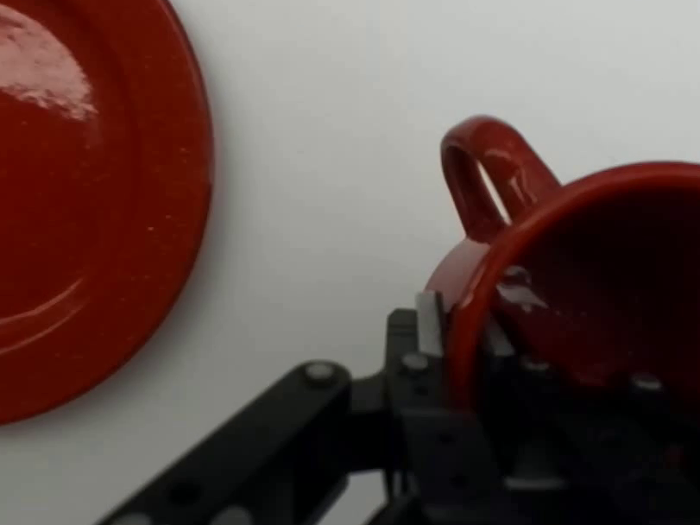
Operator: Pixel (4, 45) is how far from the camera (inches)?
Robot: 11.7
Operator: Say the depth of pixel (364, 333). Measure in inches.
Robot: 12.5
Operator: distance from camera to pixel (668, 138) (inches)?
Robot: 12.2
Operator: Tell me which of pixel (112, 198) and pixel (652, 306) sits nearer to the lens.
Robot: pixel (652, 306)
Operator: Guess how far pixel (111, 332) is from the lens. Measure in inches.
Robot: 11.8
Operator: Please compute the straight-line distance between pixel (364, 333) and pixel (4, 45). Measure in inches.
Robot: 8.7
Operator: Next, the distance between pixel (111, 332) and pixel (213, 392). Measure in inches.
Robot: 2.3
